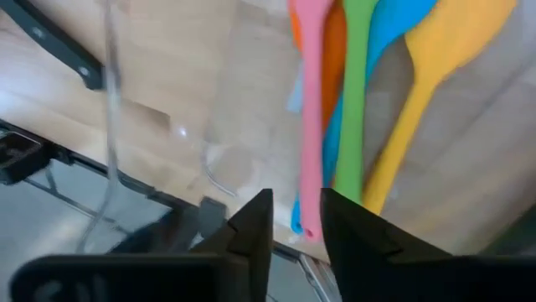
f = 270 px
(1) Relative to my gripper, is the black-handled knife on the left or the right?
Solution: left
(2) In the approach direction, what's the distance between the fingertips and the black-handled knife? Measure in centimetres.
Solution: 12.1
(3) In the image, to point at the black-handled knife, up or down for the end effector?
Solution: up
